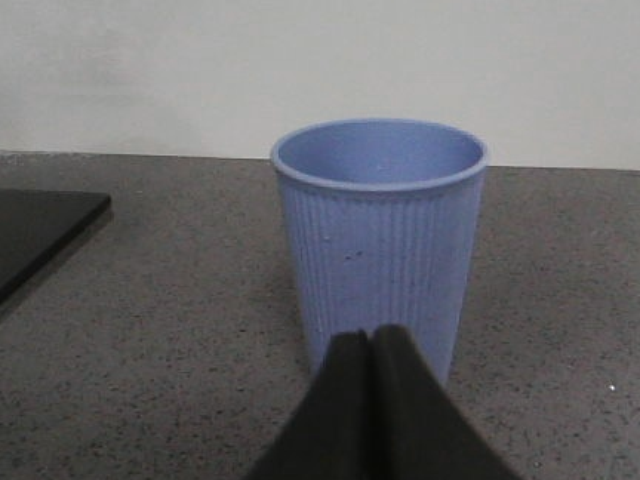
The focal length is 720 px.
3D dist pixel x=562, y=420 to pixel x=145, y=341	7.5 in.
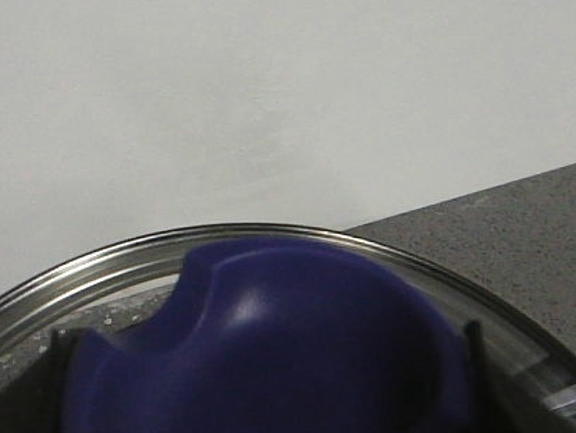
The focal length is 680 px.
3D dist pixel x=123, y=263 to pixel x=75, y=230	7.4 in.
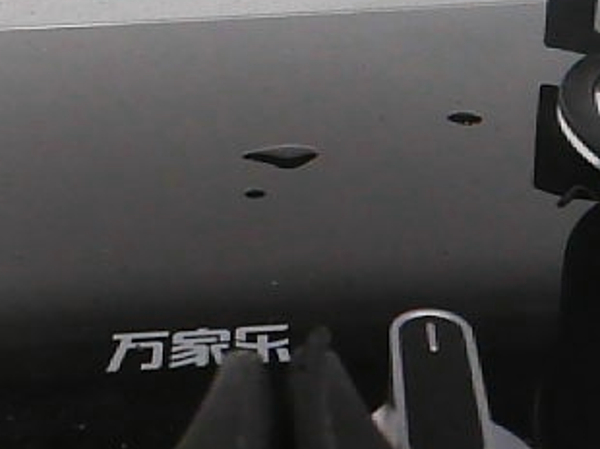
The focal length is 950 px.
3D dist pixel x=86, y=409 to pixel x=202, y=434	5.7 in.
